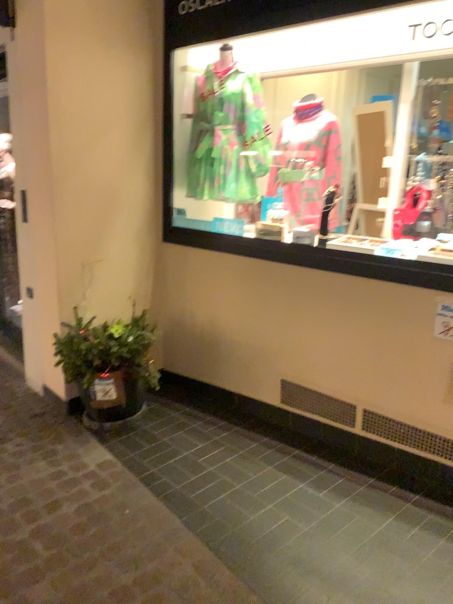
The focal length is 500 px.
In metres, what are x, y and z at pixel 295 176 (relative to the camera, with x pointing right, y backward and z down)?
(0.42, -3.07, -0.72)

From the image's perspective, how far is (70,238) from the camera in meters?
2.92

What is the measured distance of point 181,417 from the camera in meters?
2.96

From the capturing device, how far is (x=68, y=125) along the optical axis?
9.15 feet

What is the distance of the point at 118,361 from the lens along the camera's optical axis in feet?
9.23

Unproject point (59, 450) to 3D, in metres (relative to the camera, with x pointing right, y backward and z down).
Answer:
(-0.89, -2.69, 0.83)

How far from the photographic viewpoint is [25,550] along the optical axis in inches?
76.6

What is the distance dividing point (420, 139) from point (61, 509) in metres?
2.67

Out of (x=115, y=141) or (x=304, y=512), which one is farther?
(x=115, y=141)

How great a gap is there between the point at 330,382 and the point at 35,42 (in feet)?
7.63

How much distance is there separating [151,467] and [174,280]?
3.83 feet

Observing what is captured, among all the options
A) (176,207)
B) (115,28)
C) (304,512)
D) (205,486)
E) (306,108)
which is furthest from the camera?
(176,207)

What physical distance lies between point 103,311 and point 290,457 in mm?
1469

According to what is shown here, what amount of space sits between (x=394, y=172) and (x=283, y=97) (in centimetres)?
130

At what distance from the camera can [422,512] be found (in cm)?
203

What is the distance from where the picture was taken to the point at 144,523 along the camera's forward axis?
2.07 m

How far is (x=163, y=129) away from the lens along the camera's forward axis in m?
3.12

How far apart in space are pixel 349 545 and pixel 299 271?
1.24 metres

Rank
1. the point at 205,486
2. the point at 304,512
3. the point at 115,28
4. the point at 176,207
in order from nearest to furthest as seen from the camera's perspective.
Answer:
the point at 304,512
the point at 205,486
the point at 115,28
the point at 176,207

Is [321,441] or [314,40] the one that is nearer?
[321,441]

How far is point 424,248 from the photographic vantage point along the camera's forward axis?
2.44 meters

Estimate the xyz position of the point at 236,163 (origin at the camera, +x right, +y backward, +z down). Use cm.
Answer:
(6, -298, -79)
